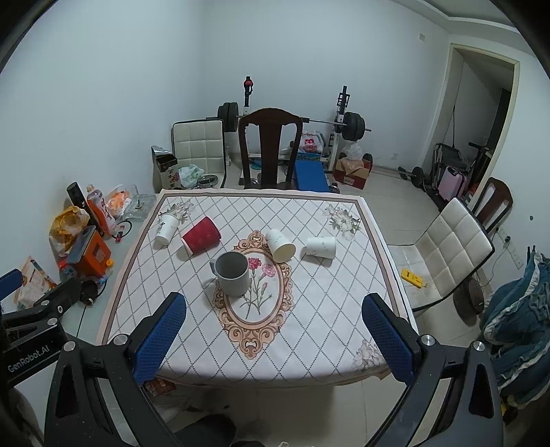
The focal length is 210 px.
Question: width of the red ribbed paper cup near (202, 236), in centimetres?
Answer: 11.6 centimetres wide.

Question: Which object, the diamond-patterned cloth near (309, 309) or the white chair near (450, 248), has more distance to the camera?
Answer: Probably the white chair.

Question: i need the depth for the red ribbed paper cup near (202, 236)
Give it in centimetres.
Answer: Depth: 61.5 centimetres.

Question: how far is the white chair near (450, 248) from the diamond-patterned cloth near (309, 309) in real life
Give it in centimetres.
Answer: ~91.2 centimetres

